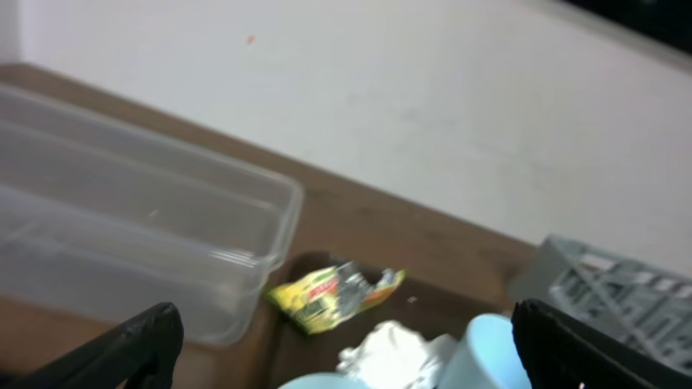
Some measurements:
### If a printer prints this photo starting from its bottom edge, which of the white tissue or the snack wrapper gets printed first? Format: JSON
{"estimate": "the white tissue"}

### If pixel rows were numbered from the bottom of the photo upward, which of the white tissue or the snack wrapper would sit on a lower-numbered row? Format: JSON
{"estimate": "the white tissue"}

